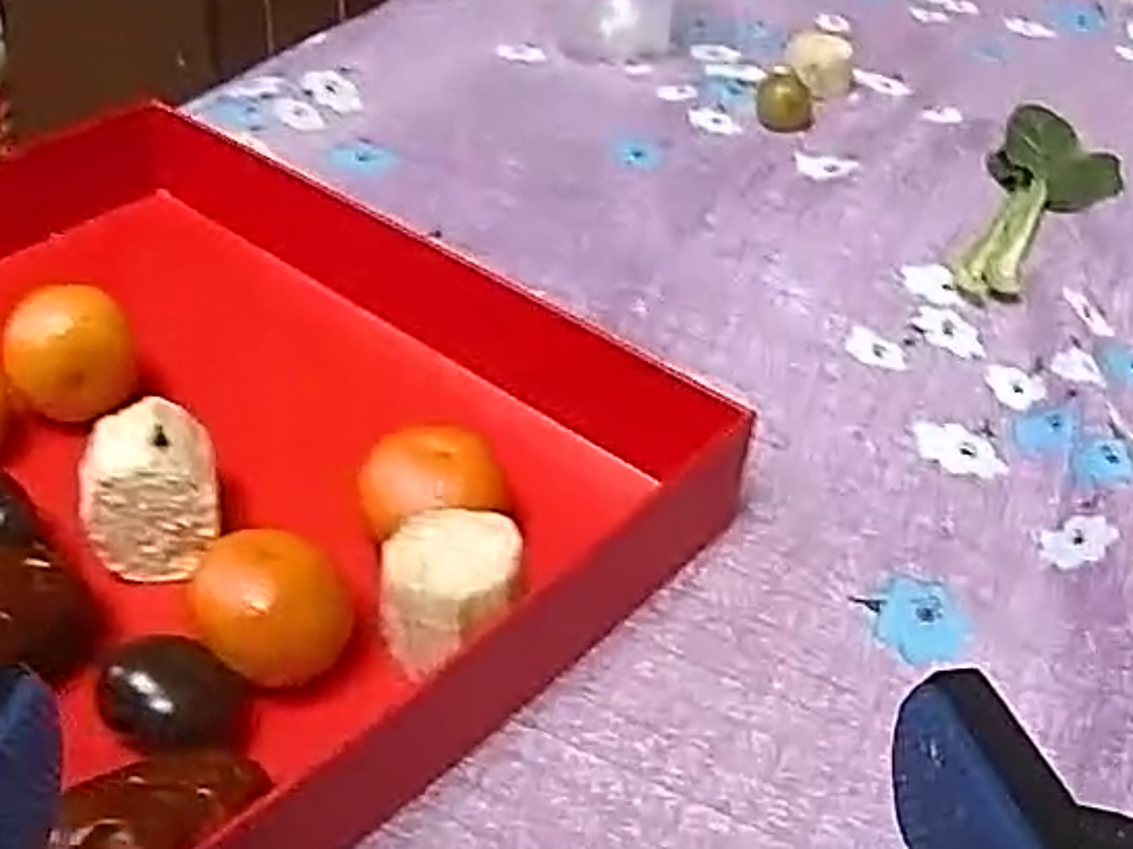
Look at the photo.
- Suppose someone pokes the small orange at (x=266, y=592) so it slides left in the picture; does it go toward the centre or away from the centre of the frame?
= away from the centre
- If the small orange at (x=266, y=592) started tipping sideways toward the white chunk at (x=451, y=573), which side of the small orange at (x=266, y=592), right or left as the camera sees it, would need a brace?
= right
